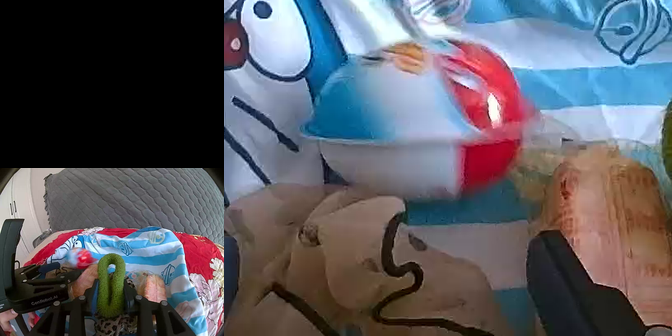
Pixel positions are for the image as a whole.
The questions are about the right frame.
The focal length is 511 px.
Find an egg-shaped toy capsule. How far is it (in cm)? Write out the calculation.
Position in the image: (419, 119)
Edge pixels: (418, 40), (418, 198)
Size in pixels = 198 − 40 = 158 px
True size ≈ 4.4 cm
Distance = focal length × true size ÷ size in pixels = 511 × 4.4 ÷ 158 = 14.2 cm
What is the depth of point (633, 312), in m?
0.079
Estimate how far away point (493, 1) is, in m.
0.187
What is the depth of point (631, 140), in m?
0.172
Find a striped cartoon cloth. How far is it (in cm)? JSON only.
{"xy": [560, 32], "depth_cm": 19.1}
